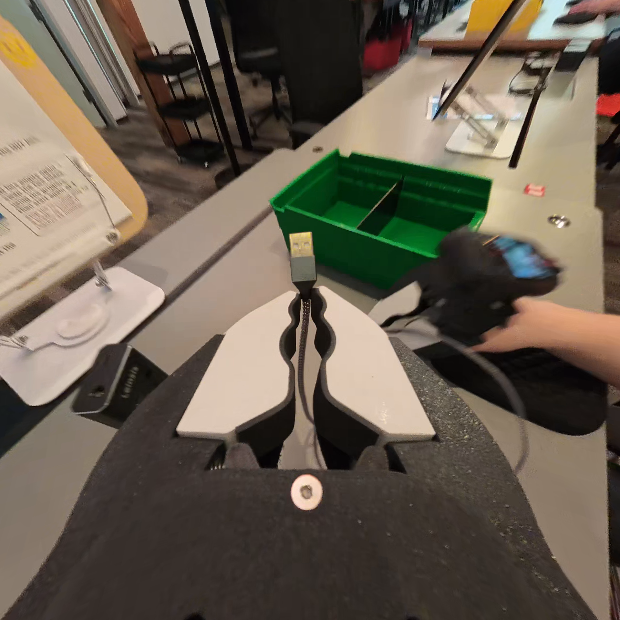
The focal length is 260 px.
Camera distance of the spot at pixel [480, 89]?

Roughly 1002 millimetres

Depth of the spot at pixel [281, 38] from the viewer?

Roughly 1040 millimetres

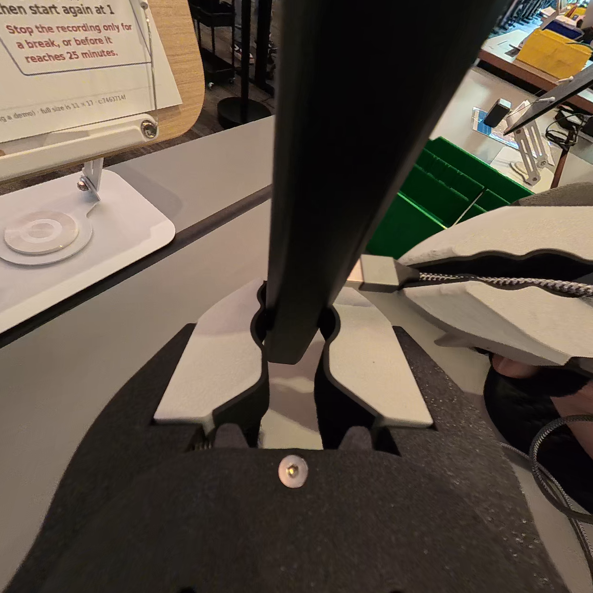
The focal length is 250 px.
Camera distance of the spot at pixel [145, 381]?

Roughly 71 millimetres

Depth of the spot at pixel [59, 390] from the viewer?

Roughly 211 millimetres

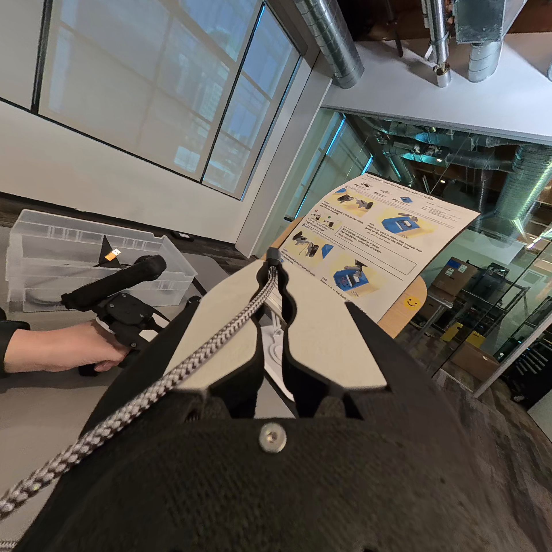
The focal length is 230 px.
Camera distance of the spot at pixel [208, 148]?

Roughly 2955 millimetres

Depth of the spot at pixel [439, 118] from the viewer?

Roughly 2307 millimetres

